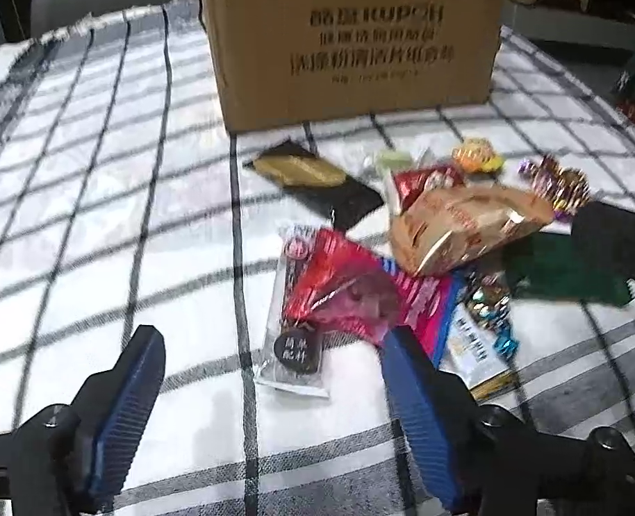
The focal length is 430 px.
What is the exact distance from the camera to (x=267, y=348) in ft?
0.630

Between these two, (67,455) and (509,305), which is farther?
(509,305)

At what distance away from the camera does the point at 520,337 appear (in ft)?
0.659

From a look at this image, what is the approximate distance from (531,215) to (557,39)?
2.580 metres

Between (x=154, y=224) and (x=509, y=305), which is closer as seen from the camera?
(x=509, y=305)

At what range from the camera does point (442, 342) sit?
0.188 metres

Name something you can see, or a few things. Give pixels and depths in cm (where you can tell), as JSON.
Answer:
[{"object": "red packet", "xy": [341, 287], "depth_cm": 19.0}, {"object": "open cardboard box", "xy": [355, 30], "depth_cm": 26.9}, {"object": "small clear packet", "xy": [296, 356]}, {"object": "checked tablecloth", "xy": [70, 182], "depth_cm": 28.3}]

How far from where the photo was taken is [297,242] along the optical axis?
223 millimetres

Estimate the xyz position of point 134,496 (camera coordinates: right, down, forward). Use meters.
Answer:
(-0.073, 0.103, 0.148)

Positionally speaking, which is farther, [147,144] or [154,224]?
[147,144]

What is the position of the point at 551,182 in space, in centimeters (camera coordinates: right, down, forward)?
(16.1, -4.7, 25.7)

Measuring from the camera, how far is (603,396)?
17.4cm

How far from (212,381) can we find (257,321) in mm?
39

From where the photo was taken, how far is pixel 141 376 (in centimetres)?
9.6

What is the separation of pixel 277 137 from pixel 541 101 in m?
0.269

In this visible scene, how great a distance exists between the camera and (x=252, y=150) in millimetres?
303

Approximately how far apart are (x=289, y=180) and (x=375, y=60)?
0.392ft

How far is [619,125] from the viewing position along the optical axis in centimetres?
34.2
